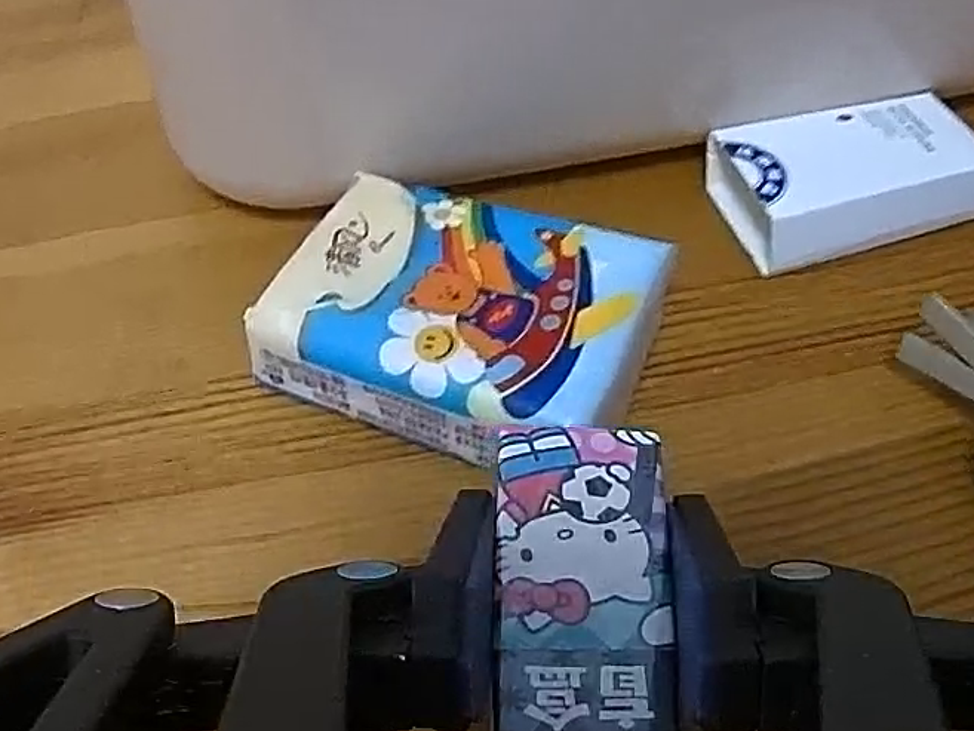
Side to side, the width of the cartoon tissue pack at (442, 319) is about 7 centimeters.
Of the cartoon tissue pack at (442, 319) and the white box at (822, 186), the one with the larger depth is the white box.
